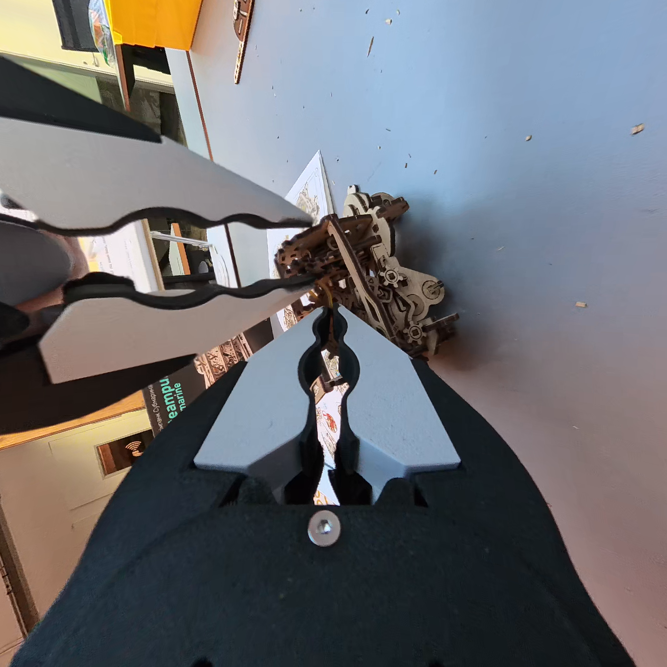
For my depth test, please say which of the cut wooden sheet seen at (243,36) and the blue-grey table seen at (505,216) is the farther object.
The cut wooden sheet
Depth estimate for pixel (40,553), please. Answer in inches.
131.0 in
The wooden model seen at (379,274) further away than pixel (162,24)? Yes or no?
No
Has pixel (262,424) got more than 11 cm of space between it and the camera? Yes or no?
No
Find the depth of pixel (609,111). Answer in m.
0.091 m
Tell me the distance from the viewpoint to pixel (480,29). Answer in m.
0.116 m
